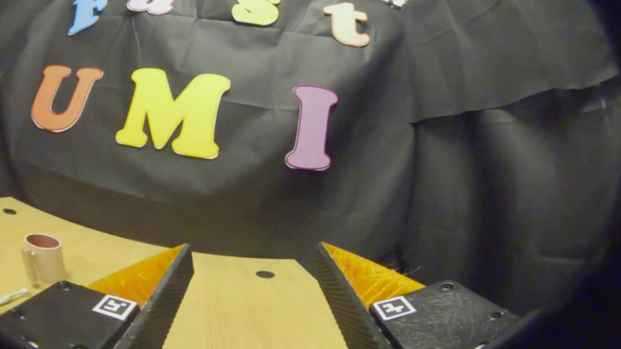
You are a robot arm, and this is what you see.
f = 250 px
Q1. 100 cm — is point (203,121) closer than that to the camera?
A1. yes

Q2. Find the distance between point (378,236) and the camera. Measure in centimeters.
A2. approximately 82.1 cm

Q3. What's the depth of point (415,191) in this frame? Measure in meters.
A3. approximately 0.814 m

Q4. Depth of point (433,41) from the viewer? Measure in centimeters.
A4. approximately 73.2 cm

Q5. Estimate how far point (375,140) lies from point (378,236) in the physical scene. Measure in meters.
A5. approximately 0.372 m

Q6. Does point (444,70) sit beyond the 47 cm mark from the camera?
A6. yes

